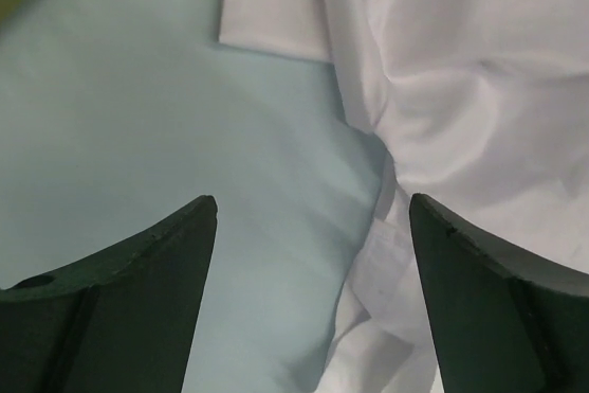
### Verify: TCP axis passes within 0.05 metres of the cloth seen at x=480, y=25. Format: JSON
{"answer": false}

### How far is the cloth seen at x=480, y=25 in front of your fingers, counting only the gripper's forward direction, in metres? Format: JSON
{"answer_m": 0.161}

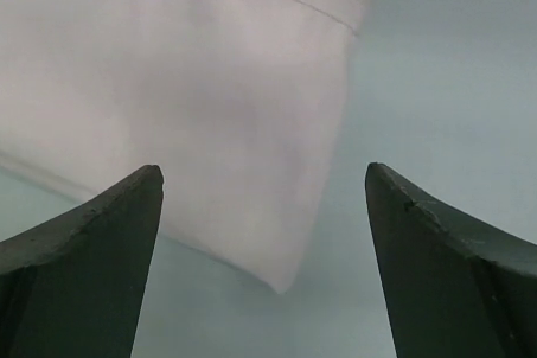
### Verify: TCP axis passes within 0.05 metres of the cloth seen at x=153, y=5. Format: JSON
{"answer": false}

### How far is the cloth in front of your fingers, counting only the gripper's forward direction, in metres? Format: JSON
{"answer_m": 0.122}

